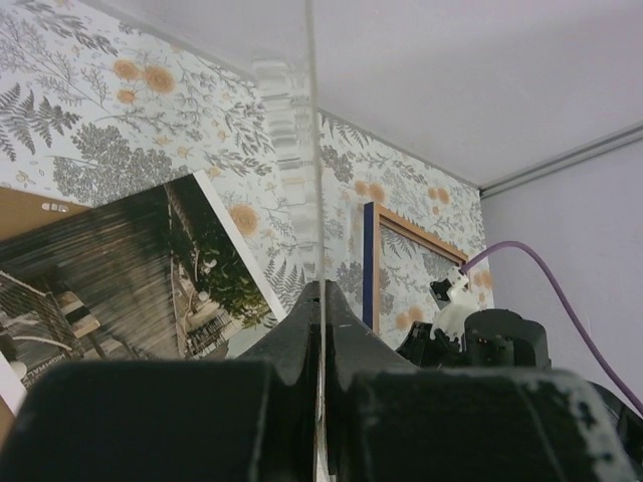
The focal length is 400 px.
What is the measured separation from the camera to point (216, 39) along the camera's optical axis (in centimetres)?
56.9

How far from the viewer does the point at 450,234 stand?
0.859 m

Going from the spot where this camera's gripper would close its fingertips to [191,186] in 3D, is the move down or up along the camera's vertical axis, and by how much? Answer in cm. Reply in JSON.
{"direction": "up", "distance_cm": 9.3}

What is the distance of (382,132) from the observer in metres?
0.785

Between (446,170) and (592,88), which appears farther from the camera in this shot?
(446,170)

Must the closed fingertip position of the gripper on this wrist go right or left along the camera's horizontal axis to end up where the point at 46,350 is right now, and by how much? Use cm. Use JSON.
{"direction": "left", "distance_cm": 27.0}

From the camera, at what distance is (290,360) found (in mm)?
78

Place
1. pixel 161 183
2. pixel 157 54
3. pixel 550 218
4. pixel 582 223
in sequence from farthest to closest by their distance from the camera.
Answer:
1. pixel 550 218
2. pixel 582 223
3. pixel 157 54
4. pixel 161 183

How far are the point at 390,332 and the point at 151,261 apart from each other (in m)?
0.401

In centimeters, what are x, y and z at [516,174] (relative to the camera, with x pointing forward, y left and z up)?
(94.9, -45.9, 16.5)

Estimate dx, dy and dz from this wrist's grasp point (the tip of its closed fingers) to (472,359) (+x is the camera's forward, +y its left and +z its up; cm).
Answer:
(22.7, -14.1, -9.4)

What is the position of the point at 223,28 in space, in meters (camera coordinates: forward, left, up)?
(0.551, 0.147, 0.301)

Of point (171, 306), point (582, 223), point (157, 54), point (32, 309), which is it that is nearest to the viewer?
point (32, 309)

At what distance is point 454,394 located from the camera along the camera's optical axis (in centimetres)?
3.2

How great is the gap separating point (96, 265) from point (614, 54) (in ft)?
2.589

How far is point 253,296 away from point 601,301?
68.8 centimetres

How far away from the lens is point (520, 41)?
58.4cm

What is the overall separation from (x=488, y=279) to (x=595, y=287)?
206mm

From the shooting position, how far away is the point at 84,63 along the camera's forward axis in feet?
1.558

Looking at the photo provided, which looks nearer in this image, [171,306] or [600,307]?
[171,306]

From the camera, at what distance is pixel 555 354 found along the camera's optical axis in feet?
2.680

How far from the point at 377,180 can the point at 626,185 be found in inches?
19.92

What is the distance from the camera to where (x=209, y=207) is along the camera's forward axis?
525 millimetres

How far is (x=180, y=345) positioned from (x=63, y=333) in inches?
4.65

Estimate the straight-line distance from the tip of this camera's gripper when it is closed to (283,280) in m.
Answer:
0.425

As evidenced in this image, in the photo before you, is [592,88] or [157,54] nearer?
[157,54]

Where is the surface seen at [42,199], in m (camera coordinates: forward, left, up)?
(0.410, 0.300, 0.045)
